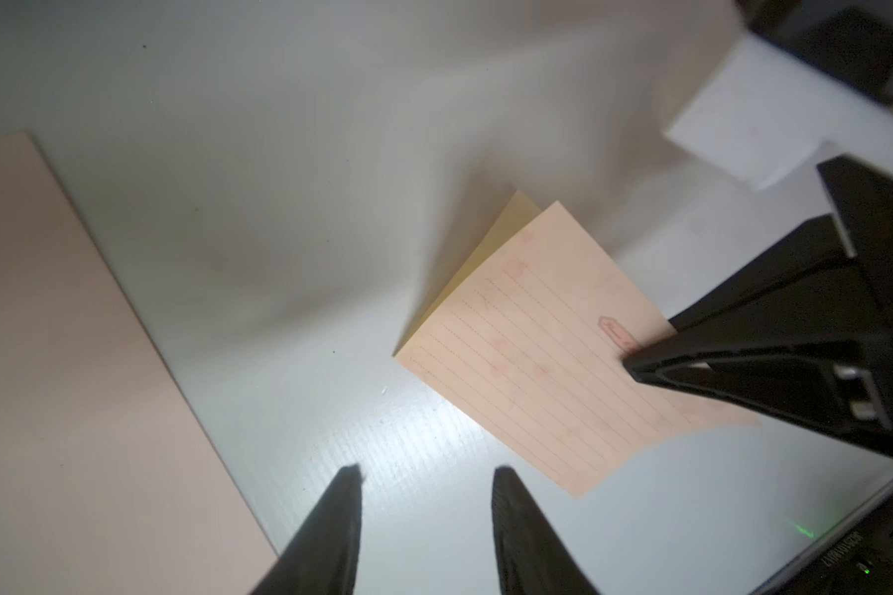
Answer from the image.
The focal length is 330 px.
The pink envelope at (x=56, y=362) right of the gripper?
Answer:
No.
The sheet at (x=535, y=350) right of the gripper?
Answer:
Yes.
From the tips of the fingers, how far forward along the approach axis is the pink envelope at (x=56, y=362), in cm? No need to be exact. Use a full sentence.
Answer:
The gripper's remaining advance to be level with the pink envelope at (x=56, y=362) is 5 cm.
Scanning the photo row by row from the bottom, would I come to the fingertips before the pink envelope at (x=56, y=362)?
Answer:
Yes.
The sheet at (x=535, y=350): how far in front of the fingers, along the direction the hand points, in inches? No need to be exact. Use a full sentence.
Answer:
The along-axis distance from the fingertips to the sheet at (x=535, y=350) works out to 3 in.
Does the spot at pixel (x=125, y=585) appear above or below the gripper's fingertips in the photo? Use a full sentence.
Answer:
In the photo, the spot at pixel (x=125, y=585) is below the gripper's fingertips.
